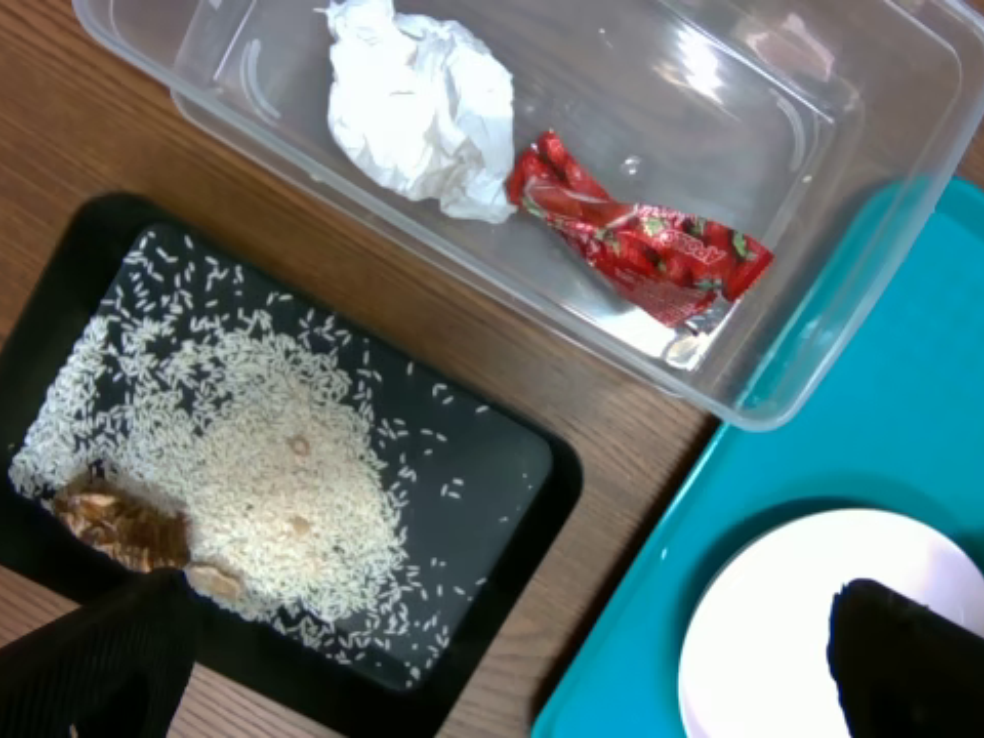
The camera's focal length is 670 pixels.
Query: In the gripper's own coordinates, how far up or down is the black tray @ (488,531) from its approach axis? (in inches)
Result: 6.6 in down.
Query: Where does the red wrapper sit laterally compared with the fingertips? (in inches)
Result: 2.9 in to the right.
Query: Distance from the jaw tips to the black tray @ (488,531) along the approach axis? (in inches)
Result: 8.6 in.
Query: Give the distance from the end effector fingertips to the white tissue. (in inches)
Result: 10.4 in.
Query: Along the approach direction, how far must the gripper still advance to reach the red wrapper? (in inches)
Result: 9.0 in.
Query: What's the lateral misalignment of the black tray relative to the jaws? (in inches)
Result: 0.6 in to the left.
